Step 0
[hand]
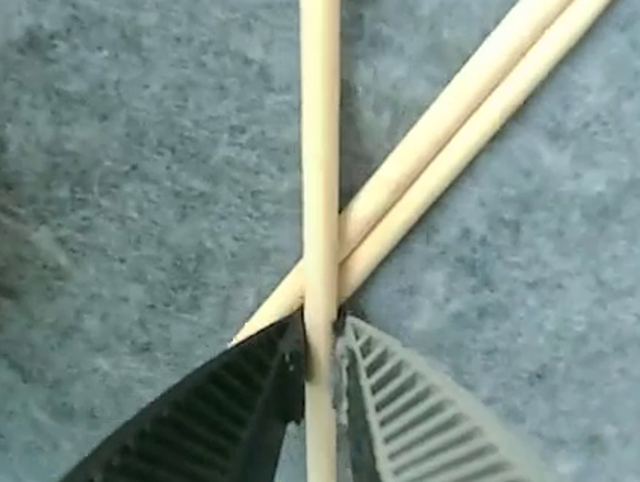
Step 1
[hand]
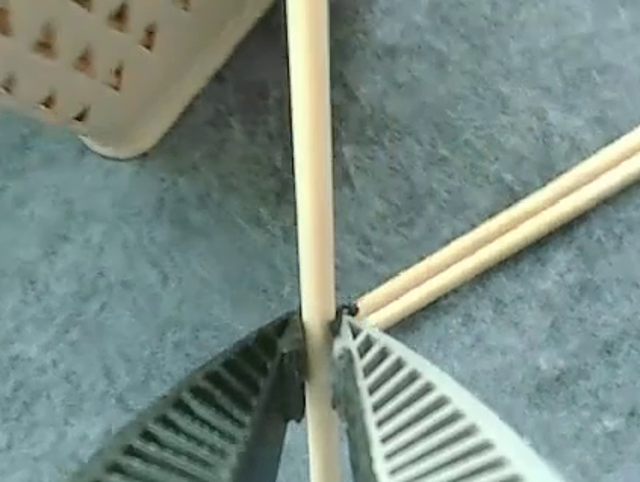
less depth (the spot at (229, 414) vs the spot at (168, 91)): the spot at (229, 414)
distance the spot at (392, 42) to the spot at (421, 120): 27mm
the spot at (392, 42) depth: 211mm
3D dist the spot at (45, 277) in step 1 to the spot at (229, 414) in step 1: 161mm
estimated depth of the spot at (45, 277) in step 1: 241mm
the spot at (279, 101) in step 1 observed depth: 221mm
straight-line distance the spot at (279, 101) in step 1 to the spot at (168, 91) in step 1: 36mm
